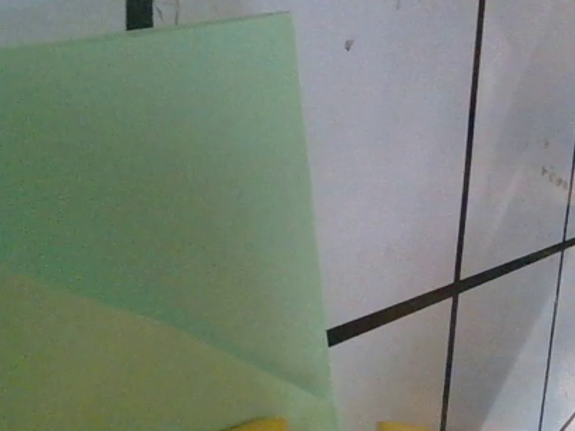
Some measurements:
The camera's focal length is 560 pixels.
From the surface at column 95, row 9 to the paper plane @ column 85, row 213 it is 24 mm.
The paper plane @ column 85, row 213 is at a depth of 67 mm.
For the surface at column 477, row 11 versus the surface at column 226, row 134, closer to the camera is the surface at column 226, row 134.
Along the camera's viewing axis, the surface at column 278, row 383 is 95 mm out.
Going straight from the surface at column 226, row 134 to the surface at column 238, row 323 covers 29 mm.
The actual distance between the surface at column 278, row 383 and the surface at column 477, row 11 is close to 106 mm.
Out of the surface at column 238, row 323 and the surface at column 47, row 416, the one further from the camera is the surface at column 238, row 323.
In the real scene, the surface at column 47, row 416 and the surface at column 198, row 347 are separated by 22 mm, point to point.
